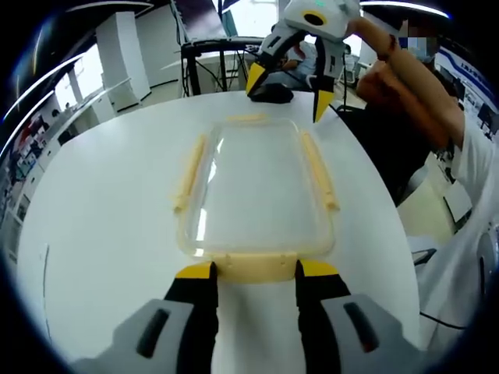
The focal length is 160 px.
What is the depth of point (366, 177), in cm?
17.4
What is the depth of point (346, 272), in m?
0.11
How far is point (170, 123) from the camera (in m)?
0.27
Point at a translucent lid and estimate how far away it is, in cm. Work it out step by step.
Position in the image: (255, 202)
Edges: (192, 188), (318, 185)
Size in pixels = sqrt((318 - 192)^2 + (188 - 185)^2) = 126 px
Real size: about 13.4 cm
Depth = focal length * real size / size in pixels = 160 * 13.4 / 126 = 17.0 cm
